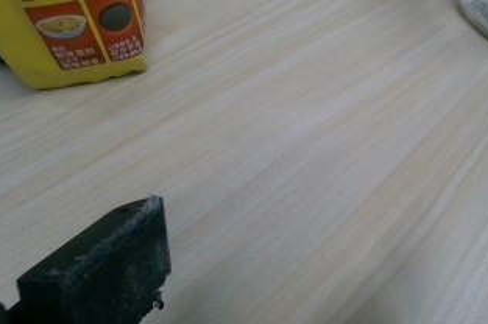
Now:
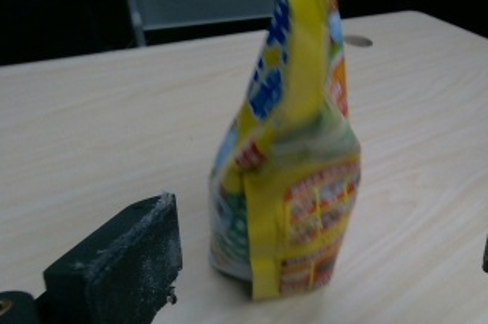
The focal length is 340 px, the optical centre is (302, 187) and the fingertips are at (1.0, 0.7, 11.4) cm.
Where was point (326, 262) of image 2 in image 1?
[113, 11]
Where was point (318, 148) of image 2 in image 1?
out of view
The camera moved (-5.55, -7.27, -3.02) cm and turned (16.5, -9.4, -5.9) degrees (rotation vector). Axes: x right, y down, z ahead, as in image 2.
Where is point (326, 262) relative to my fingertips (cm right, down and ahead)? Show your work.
Match in image 1: (113, 11)
Lens distortion: small
Without the rotation = (113, 11) rotated by (-16.5, 9.4, 5.9) degrees = (206, 116)
Shift in y = 116 - 262 = -146 px
Pixels from centre = 116 - 187 = -71 px
Depth = (focal length · move down - pixels from centre · move ahead) / shift = (340 · (-7.27) - (-71) · (-3.02)) / (-146) = (-2471.8 - 214.42) / (-146) = -2686.22 / (-146) = 18.4 cm
Right of the camera = (x - centre x) · depth / focal length = (326 - 302) · 18.4 / 340 = 1.3 cm
Down from the camera = (y - centre y) · depth / focal length = (262 - 187) · 18.4 / 340 = 4.1 cm
Offset = (right, down, depth) - fingertips = (1.3, 4.1, 18.4) - (1.0, 0.7, 11.4) = (0.3, 3.4, 7.0) cm
Would closing now pinch that exact spot? no
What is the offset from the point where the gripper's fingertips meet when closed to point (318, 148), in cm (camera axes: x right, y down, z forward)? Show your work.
Match in image 1: out of view, so can't triangulate
Depth by eye ≈ 12.1 cm
Right of the camera = (x - centre x) · depth / focal length = (318 - 302) · 12.1 / 340 = 0.6 cm
Down from the camera = (y - centre y) · depth / focal length = (148 - 187) · 12.1 / 340 = -1.4 cm
Offset = (right, down, depth) - fingertips = (0.6, -1.4, 12.1) - (1.0, 0.7, 11.4) = (-0.4, -2.1, 0.7) cm
Would closing now pinch that exact spot? maybe
